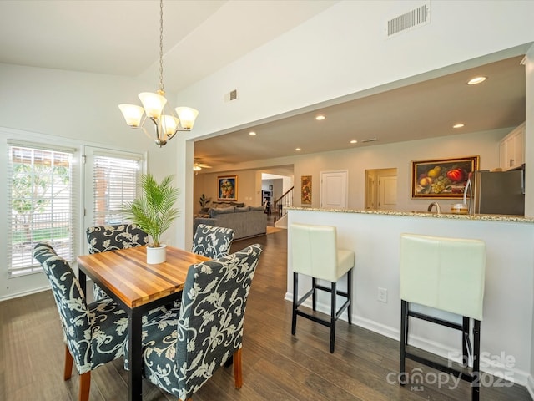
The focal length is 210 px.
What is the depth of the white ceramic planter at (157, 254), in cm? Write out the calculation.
Edges: (146, 254), (166, 254)
Physical size ≈ 16.5 cm
Size in the image = 166 − 146 = 20 px
Depth = focal length × physical size / size in the image = 210 × 16.5 / 20 = 173.2 cm
